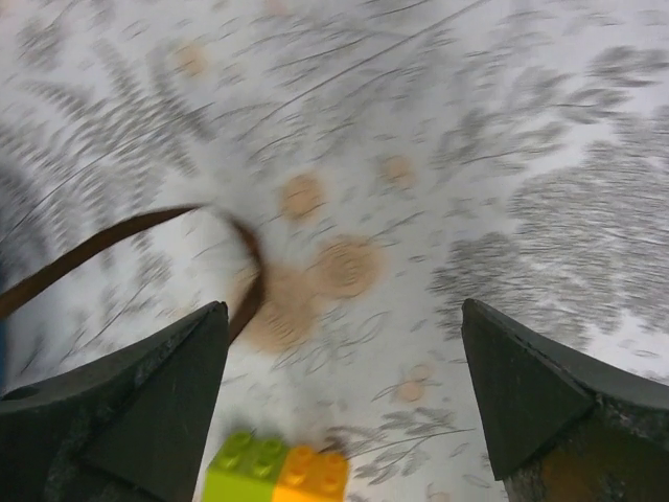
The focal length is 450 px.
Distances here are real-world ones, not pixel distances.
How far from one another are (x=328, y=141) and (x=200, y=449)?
0.14m

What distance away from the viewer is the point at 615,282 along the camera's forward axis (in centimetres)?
19.8

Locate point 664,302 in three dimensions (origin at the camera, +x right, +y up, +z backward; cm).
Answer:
(14.8, -2.3, -19.6)

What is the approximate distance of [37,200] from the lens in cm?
22.9

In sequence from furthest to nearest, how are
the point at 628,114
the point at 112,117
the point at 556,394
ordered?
1. the point at 112,117
2. the point at 628,114
3. the point at 556,394

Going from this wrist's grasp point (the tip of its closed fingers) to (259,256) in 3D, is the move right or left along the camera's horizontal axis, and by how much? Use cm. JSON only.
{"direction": "left", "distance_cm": 3.9}

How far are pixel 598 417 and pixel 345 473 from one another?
170 millimetres

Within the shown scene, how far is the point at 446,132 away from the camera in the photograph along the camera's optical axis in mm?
199

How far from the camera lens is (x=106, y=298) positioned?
0.758ft

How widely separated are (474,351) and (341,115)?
4.75 inches

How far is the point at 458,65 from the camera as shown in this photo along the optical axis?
19.5 centimetres

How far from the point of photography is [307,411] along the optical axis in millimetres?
225

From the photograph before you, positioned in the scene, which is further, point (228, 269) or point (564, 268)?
point (228, 269)

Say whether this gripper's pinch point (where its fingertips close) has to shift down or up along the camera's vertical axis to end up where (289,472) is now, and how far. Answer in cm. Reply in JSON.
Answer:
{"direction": "down", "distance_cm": 8.1}

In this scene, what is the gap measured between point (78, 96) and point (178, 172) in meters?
0.06

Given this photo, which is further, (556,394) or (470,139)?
(470,139)

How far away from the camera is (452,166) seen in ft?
0.66

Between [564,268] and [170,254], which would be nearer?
[564,268]

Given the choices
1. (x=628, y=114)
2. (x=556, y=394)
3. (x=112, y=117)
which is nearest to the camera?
(x=556, y=394)

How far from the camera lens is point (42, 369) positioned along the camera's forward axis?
0.24 m

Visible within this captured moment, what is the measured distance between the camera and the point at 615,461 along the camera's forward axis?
0.208ft

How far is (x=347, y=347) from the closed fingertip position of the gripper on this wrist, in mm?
74

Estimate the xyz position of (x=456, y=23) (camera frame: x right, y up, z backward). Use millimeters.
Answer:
(52, 98, -193)

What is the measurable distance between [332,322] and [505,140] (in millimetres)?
114

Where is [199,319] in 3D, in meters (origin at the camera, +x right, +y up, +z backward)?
(-0.037, -0.019, -0.124)

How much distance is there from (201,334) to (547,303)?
15.6 cm

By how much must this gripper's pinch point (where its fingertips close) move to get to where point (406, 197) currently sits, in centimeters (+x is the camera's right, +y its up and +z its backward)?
(2.9, 4.4, -5.6)
